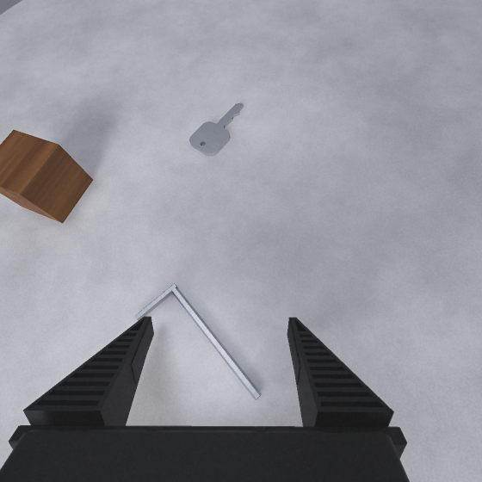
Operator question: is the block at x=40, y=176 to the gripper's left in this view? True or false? True.
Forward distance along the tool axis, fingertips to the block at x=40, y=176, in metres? About 0.054m.
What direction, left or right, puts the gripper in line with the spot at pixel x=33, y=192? Left.
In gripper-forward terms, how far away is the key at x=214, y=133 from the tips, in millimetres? About 109mm.
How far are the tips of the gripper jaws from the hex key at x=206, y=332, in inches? About 0.4in.
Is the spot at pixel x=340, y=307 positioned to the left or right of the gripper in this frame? Right.
